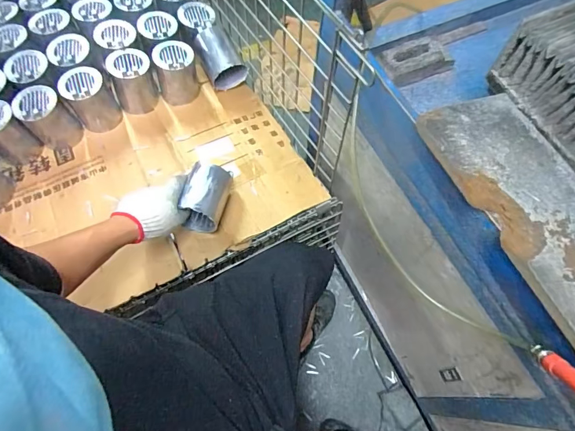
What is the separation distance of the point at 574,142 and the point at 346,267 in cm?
69.1

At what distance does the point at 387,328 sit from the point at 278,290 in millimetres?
485

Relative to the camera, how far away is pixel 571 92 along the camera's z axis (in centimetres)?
49.4

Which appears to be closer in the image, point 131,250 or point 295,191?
point 131,250

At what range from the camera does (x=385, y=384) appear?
112.4cm

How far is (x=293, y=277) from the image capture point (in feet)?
2.275

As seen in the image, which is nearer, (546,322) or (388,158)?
(546,322)

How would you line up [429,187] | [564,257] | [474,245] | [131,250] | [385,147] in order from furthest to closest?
[131,250] > [385,147] > [429,187] > [474,245] > [564,257]

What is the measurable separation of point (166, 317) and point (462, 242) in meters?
0.448

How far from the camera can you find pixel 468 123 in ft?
1.719

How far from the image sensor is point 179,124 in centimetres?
89.0

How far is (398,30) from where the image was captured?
0.742m

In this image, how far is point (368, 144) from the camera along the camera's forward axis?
69.7 centimetres

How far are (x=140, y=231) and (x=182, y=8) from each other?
58.1 cm

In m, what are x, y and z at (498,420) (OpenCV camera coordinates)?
(0.370, 0.360, 0.661)

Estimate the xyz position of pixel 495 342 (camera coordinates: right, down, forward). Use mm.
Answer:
(315, 193, 572)

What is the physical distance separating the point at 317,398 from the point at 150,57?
3.274 ft

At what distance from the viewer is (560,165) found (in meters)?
0.518

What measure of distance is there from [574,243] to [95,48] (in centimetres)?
93.8

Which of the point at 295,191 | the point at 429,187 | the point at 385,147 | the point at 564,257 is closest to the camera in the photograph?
the point at 564,257

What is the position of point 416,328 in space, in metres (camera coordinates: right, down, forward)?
(0.291, 0.255, 0.857)

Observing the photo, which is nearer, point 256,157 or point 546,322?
point 546,322

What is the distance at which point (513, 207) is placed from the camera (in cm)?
46.7
